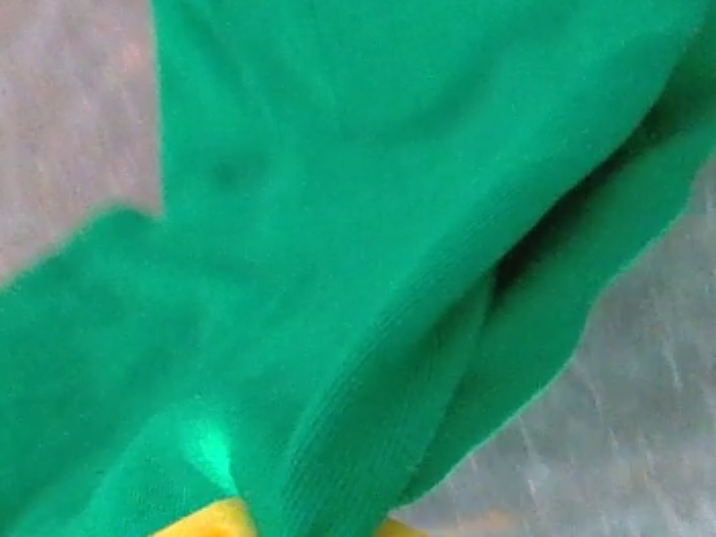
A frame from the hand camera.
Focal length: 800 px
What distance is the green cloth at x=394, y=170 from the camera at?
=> around 260 mm
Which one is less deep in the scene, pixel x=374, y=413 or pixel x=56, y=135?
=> pixel x=374, y=413
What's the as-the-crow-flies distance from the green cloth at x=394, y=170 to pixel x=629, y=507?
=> around 121 mm
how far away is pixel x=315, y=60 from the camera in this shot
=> around 287 mm
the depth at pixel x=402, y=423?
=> around 92 mm
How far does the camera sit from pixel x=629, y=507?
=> around 230 mm
